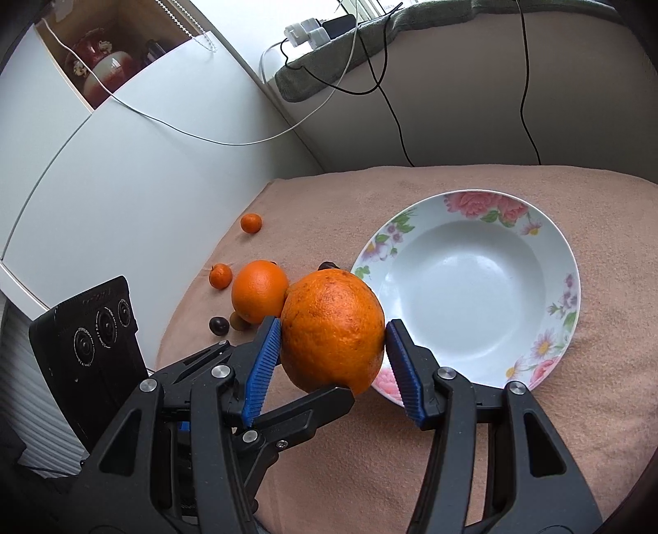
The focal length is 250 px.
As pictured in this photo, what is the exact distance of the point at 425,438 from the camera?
0.127 metres

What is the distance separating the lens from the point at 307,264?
303mm

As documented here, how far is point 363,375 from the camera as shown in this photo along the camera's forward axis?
107mm

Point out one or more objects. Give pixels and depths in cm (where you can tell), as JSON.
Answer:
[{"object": "power strip", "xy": [309, 30]}, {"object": "white cabinet", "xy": [123, 185], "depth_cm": 31.1}, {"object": "large orange", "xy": [329, 328], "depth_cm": 10.5}, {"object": "flowered white plate", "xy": [472, 287], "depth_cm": 17.3}]

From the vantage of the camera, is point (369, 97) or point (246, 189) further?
point (246, 189)

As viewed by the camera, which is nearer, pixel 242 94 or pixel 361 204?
pixel 361 204

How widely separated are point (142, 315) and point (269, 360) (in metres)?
0.422

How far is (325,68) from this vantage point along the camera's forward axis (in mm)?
357

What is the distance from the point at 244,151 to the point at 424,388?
530 millimetres

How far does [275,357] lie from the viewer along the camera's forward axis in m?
0.106

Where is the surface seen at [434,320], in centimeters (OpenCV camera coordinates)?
(7.9, 4.6, 17.7)

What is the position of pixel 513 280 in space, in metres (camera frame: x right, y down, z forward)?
(0.137, 0.015, 0.153)

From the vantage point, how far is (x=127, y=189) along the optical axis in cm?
31.9

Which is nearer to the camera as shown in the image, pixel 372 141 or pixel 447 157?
pixel 447 157

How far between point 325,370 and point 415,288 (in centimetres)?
12.5

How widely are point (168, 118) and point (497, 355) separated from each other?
0.561 m

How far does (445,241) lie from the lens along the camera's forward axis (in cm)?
20.3

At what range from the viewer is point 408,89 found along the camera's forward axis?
32.2 centimetres
